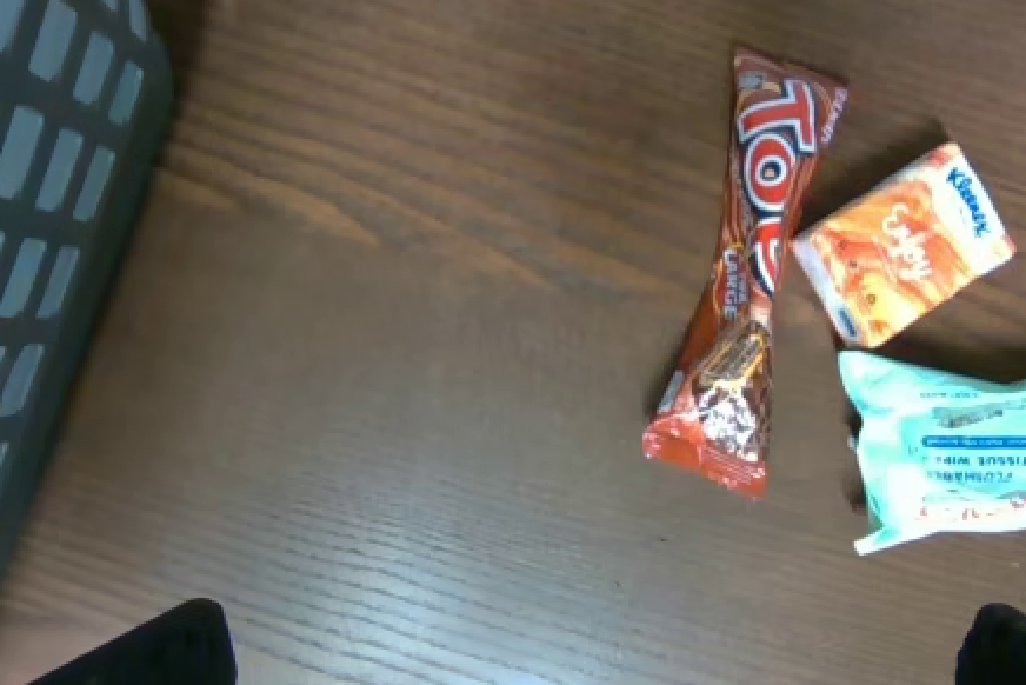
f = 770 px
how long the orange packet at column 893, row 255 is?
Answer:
Around 75 mm.
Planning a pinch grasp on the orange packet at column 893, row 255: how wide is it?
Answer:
Around 52 mm.
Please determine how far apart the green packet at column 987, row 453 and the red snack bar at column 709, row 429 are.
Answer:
Around 105 mm.
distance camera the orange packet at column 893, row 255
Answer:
Around 298 mm.
